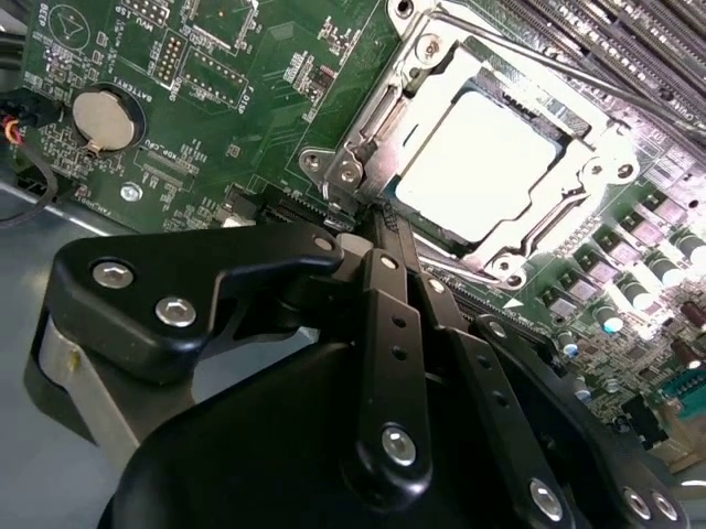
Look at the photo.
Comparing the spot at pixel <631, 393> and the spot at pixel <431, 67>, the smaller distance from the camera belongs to the spot at pixel <431, 67>.
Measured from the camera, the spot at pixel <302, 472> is 2.5 inches away.
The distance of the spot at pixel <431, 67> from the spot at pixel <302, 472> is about 4.7 inches.
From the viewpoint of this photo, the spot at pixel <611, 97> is 5.5 inches away.
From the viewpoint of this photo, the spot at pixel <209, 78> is 5.6 inches away.
